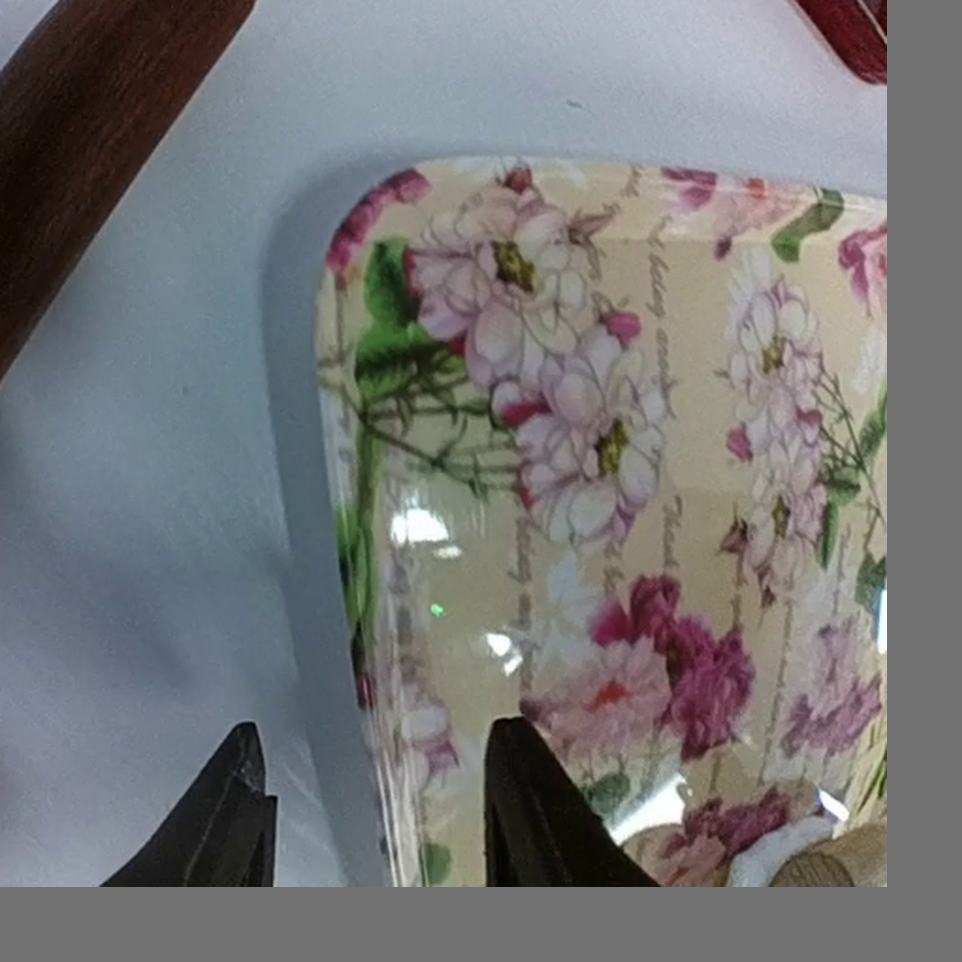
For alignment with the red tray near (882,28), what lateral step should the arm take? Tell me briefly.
About 0.140 metres to the right, I think.
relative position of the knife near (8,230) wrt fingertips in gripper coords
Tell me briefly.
Should be 0.047 metres to the left, 0.079 metres up and 0.009 metres forward.
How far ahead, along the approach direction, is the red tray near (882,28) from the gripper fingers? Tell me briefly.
0.093 metres from the fingertips.
